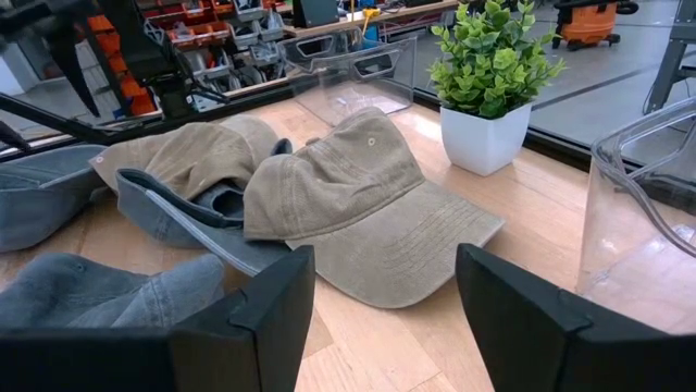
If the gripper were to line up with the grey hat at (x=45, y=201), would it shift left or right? left
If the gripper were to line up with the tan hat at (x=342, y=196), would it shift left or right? left
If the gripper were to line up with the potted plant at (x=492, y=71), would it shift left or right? right
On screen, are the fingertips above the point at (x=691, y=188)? no
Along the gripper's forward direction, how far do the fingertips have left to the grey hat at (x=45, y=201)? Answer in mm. 253 millimetres
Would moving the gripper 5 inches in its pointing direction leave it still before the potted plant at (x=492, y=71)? yes
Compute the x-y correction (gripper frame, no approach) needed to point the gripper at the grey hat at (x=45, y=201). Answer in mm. left by 341 millimetres; down by 80 millimetres
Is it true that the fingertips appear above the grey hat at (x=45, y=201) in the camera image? no
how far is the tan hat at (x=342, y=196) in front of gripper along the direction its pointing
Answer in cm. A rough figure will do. 17 centimetres
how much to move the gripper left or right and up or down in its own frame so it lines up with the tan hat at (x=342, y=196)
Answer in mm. left by 17 millimetres; down by 42 millimetres
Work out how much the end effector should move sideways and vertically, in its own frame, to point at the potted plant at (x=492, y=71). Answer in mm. right by 114 millimetres; up by 53 millimetres
